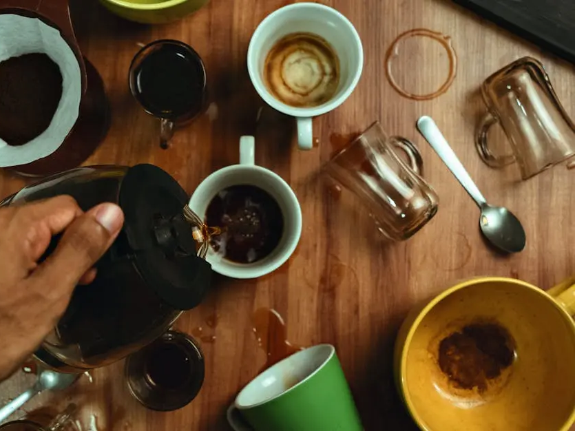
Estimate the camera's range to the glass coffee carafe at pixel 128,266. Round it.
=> The glass coffee carafe at pixel 128,266 is at a depth of 54 cm.
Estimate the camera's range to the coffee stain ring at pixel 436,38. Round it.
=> The coffee stain ring at pixel 436,38 is at a depth of 70 cm.
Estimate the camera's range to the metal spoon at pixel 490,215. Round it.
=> The metal spoon at pixel 490,215 is at a depth of 69 cm.
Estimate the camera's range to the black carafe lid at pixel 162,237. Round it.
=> The black carafe lid at pixel 162,237 is at a depth of 54 cm.
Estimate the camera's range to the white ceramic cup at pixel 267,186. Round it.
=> The white ceramic cup at pixel 267,186 is at a depth of 68 cm.
